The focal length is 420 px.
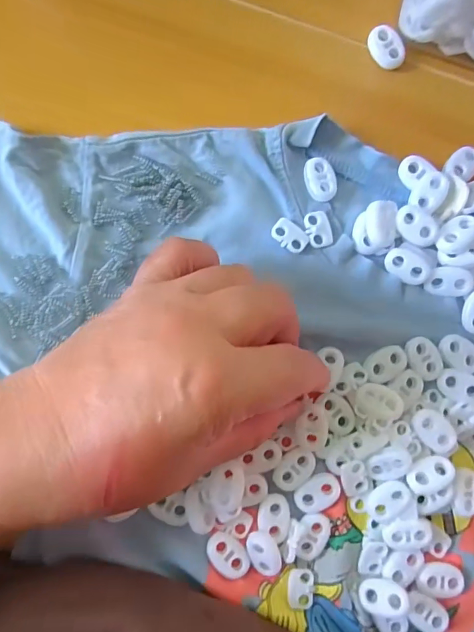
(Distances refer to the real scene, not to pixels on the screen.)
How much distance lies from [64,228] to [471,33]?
0.217 meters

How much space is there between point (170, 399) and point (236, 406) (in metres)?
0.023

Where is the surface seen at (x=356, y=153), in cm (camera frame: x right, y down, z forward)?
(6.2, -8.4, 21.9)

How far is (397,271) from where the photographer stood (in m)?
0.210

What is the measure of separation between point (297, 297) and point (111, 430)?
0.375 ft

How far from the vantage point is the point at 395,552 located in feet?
0.664

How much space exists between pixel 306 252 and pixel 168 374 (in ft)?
0.353

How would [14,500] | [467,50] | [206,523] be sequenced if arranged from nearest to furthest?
[14,500], [206,523], [467,50]

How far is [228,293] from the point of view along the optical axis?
0.520 ft

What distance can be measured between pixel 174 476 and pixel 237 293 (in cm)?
7.0

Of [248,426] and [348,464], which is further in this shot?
[348,464]

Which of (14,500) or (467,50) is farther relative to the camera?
(467,50)

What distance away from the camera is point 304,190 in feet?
0.701

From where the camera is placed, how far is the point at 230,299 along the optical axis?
6.15 inches

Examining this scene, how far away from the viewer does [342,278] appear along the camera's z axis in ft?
0.696

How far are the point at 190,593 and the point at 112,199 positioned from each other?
186 mm

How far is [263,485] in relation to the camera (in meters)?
0.201

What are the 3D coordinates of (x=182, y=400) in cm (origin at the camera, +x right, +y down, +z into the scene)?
(-1.7, 2.6, 13.2)

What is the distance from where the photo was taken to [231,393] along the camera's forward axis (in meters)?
0.138

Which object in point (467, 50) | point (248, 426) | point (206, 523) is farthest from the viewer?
point (467, 50)

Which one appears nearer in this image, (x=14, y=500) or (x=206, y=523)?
(x=14, y=500)

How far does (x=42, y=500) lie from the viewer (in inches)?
5.22

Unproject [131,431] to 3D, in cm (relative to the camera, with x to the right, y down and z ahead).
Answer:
(-3.3, 3.6, 13.1)
